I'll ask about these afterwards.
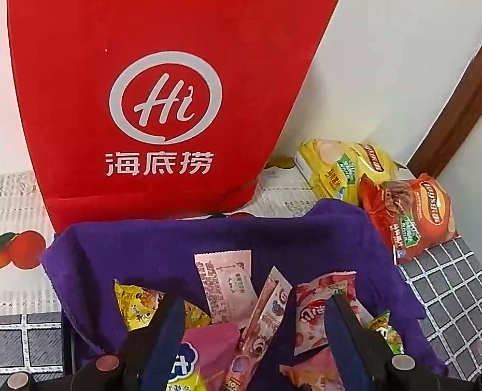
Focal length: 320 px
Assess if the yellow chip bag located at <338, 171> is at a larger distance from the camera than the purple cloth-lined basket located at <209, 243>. Yes.
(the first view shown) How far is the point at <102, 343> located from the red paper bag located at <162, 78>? Estimated: 20.9 centimetres.
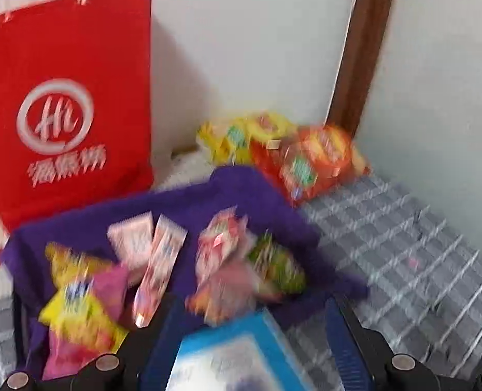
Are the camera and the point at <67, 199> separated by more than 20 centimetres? Yes.
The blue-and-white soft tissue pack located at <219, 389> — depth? Close to 19.4 centimetres.
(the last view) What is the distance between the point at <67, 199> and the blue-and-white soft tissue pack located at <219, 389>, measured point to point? That's roughly 29.4 centimetres.
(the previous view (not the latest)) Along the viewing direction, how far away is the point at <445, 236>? Somewhere near 40.6 centimetres.
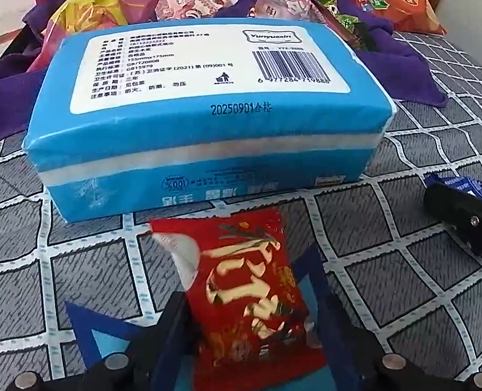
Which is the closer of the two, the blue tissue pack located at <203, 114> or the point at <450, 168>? The blue tissue pack located at <203, 114>, it seems.
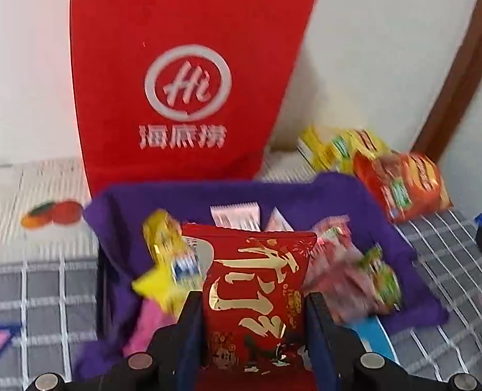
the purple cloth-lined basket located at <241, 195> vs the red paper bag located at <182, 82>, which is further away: The more distant is the purple cloth-lined basket.
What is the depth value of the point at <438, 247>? About 41.1 centimetres.
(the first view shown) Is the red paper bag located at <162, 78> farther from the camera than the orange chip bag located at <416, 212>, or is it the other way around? The orange chip bag is further away.
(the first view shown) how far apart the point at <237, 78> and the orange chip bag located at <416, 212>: ~30.2 centimetres
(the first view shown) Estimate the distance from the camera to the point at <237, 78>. Estimated at 22.6 centimetres.
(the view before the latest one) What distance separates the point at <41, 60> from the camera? Maybe 16.9 centimetres.
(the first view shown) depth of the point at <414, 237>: 37.0 centimetres, roughly.
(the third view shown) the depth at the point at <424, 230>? It's 15.6 centimetres away.
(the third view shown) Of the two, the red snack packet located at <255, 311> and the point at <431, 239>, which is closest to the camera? The red snack packet located at <255, 311> is closest.
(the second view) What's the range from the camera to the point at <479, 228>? 50.5 centimetres from the camera.
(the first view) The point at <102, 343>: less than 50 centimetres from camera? Yes.
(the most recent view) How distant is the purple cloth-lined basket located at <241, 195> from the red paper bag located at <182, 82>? It's about 15.2 centimetres.
